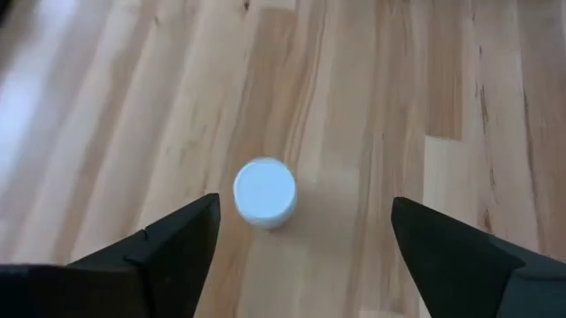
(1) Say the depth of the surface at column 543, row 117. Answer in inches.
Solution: 9.9 inches
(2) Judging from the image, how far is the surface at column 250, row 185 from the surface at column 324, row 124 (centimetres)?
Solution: 11.1 centimetres
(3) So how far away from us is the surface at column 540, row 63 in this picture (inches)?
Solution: 10.5 inches
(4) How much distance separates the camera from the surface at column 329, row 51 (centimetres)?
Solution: 26.7 centimetres
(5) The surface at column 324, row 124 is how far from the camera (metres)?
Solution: 0.248 metres
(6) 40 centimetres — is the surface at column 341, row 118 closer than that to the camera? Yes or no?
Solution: yes
